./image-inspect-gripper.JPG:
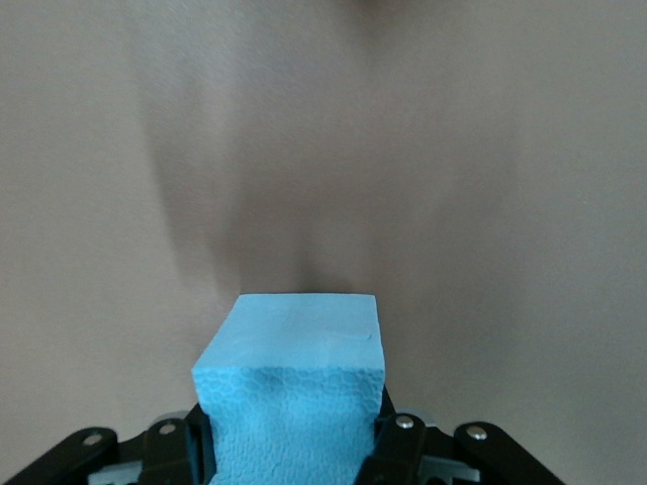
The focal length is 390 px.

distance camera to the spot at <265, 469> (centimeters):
12.3
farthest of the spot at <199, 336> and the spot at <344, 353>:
spot at <199, 336>
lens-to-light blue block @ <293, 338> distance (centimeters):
13.2
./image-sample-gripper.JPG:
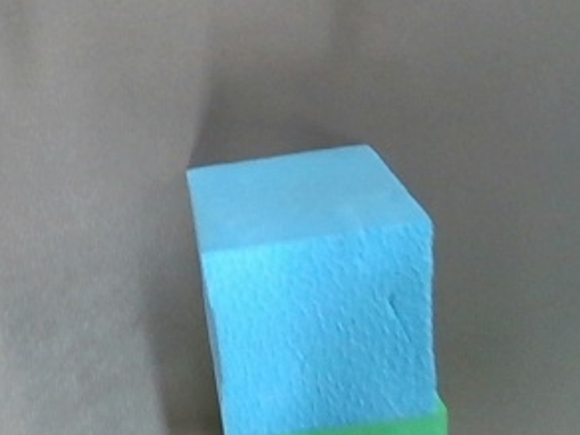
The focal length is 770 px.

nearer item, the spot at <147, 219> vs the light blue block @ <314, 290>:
light blue block @ <314, 290>
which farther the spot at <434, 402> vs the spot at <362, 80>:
spot at <362, 80>
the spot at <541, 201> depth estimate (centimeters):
26.4
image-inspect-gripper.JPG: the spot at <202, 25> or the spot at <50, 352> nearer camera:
spot at <202, 25>
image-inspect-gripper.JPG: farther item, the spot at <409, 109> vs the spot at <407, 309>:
spot at <407, 309>
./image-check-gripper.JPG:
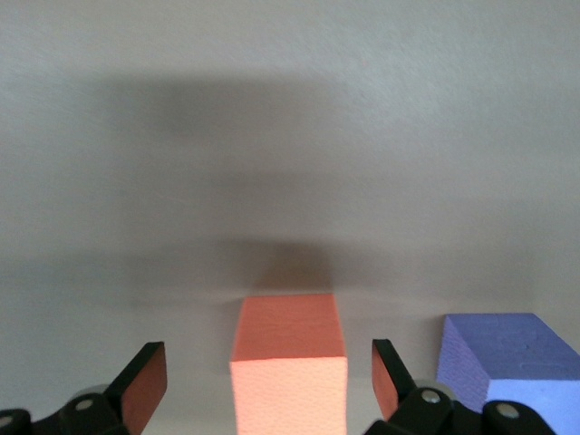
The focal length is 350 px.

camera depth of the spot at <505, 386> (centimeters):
18.8
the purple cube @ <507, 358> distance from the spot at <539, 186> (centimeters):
10.3
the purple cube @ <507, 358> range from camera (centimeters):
20.1
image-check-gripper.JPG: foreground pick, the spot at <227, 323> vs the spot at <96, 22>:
spot at <96, 22>
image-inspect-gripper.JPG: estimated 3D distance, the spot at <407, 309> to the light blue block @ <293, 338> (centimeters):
6.6
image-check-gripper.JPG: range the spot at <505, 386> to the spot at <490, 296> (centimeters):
6.1
